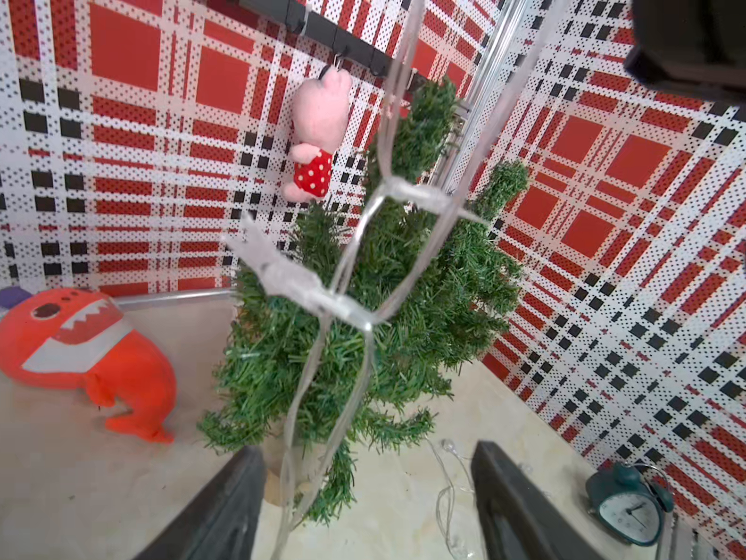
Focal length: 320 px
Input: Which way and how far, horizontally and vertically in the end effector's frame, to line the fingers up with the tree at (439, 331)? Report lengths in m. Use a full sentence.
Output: In the gripper's own frame, pointing the fingers straight at the tree at (439, 331) calls for a shift of 0.10 m to the right and 0.16 m down.
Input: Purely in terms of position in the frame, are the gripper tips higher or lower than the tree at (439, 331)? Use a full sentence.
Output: The gripper tips are lower in the frame.
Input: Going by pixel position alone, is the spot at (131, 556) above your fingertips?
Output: No.
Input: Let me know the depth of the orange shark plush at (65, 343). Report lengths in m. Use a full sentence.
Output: The distance from the camera to the orange shark plush at (65, 343) is 0.34 m.
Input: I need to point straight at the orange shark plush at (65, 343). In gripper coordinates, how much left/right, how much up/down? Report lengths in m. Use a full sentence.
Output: In the end effector's frame, pointing the fingers straight at the orange shark plush at (65, 343) calls for a shift of 0.32 m to the left and 0.12 m down.
